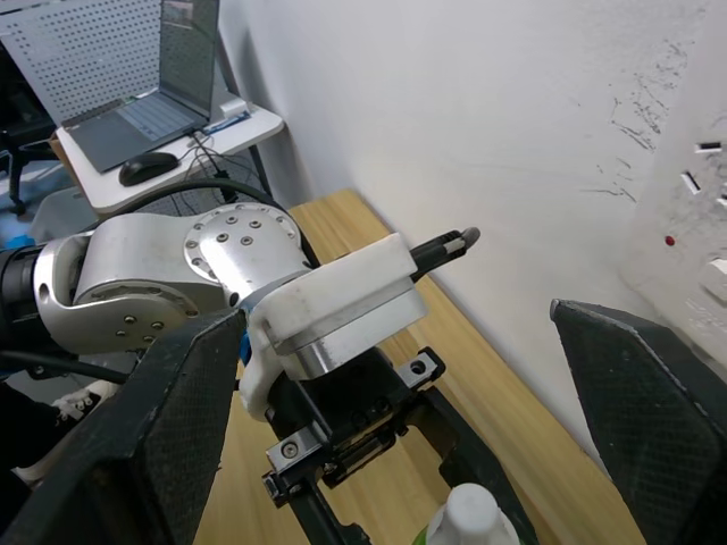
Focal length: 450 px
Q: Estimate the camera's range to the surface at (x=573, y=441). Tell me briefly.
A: Roughly 31.1 cm from the viewpoint.
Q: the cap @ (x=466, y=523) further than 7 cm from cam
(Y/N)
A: Y
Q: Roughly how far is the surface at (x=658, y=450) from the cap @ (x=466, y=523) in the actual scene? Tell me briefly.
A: 5.5 cm
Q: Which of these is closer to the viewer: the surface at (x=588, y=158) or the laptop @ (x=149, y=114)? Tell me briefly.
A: The surface at (x=588, y=158) is closer to the camera.
